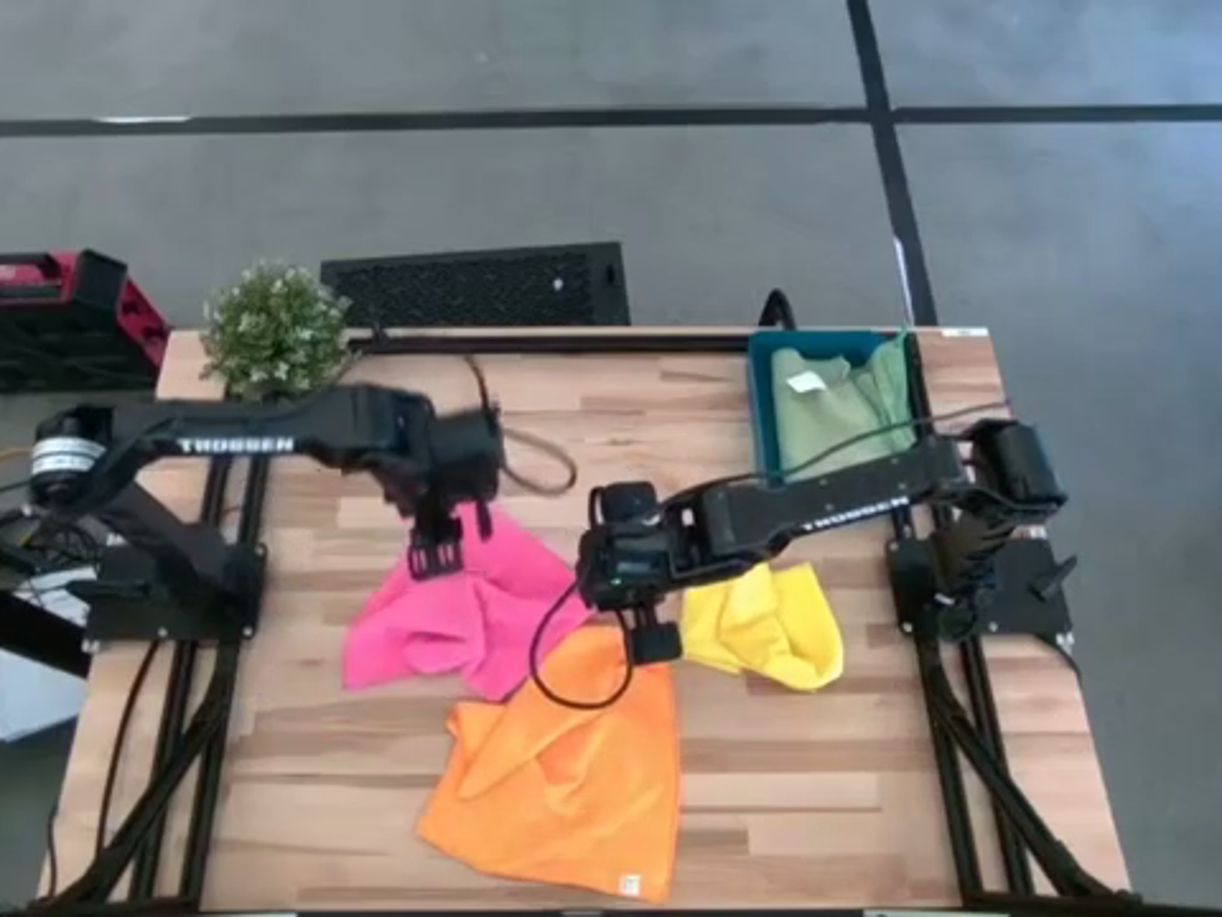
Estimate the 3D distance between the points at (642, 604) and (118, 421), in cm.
53.1
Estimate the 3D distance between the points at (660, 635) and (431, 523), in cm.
26.9
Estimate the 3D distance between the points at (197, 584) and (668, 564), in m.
0.533
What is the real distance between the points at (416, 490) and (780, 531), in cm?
35.1
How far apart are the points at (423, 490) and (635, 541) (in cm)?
22.3
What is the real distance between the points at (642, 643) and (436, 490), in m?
0.266
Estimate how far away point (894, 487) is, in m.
0.667
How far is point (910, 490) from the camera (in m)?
0.661
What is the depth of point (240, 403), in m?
0.687
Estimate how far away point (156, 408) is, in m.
0.662
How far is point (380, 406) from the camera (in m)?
0.717
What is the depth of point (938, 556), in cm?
89.8
